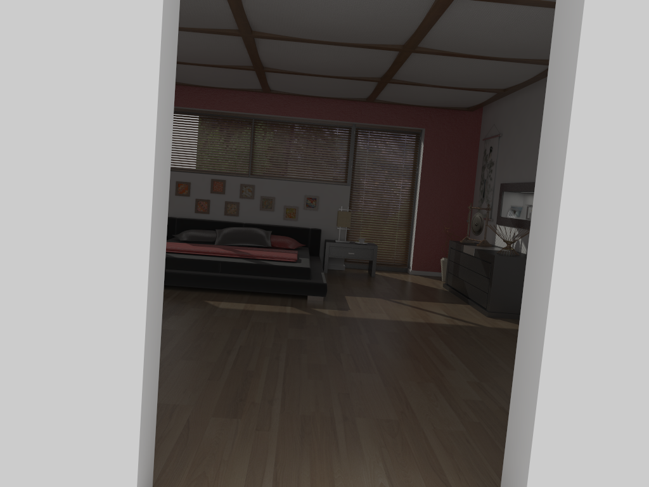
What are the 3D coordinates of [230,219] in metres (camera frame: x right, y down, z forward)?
(-1.32, -0.33, 7.91)

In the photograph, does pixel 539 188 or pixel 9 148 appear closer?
pixel 9 148

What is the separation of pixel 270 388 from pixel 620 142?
2.10 meters

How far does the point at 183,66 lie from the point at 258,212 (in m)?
2.32

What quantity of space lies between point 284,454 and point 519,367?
1017 millimetres

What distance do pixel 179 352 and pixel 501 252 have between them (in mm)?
3649

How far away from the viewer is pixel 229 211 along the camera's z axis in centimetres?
789

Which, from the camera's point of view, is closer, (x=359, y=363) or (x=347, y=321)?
(x=359, y=363)

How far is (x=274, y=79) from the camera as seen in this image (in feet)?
21.9

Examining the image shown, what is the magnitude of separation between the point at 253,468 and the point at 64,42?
63.5 inches

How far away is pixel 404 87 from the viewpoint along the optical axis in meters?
6.52

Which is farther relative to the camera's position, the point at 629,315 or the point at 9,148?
the point at 629,315

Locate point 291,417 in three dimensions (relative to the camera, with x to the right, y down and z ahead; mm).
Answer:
(-158, 828, 2675)

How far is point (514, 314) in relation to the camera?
18.0 feet

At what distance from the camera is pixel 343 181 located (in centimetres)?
820

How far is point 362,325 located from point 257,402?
1.98 m

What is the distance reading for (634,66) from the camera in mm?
1647

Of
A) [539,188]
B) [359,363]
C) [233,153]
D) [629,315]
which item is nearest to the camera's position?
[629,315]

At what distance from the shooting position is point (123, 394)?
168 cm

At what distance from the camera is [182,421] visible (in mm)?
2533

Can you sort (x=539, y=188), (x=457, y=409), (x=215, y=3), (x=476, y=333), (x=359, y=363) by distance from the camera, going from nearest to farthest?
(x=539, y=188), (x=457, y=409), (x=359, y=363), (x=215, y=3), (x=476, y=333)

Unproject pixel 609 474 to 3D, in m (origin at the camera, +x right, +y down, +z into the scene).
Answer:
(0.89, 0.72, 1.76)

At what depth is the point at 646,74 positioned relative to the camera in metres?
1.65
